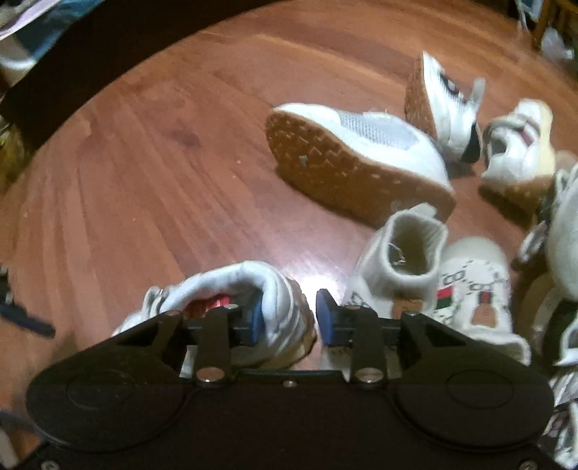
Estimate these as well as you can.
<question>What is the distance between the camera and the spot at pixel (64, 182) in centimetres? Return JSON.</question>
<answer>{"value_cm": 32.9}</answer>
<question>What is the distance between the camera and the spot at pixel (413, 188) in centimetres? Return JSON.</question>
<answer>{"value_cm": 17.0}</answer>
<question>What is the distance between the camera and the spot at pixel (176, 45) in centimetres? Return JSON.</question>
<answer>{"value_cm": 54.0}</answer>
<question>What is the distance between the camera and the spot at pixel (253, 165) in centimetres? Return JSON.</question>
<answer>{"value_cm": 27.9}</answer>
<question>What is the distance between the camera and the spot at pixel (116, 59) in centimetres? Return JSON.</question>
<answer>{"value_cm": 46.3}</answer>
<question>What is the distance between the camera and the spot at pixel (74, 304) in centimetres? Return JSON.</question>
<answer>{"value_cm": 22.3}</answer>
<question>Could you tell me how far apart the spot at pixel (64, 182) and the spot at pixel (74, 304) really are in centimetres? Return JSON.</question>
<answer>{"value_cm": 24.4}</answer>
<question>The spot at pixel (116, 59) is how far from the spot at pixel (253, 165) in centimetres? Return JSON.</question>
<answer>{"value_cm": 57.6}</answer>
